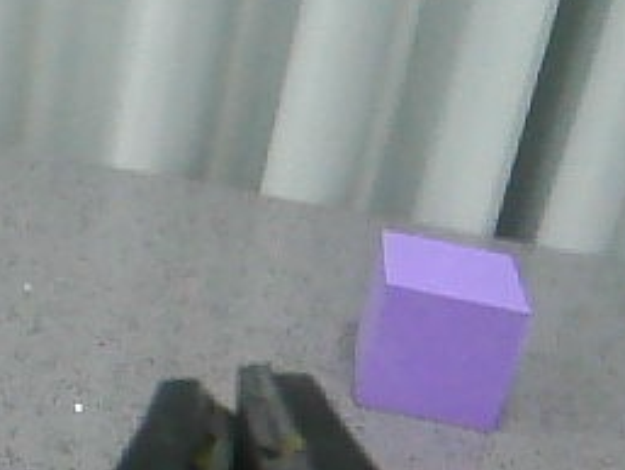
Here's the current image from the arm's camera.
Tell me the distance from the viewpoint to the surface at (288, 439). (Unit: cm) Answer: It's 10.4 centimeters away.
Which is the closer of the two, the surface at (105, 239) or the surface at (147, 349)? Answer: Pretty sure it's the surface at (147, 349).
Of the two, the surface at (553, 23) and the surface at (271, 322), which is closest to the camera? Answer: Should be the surface at (271, 322).
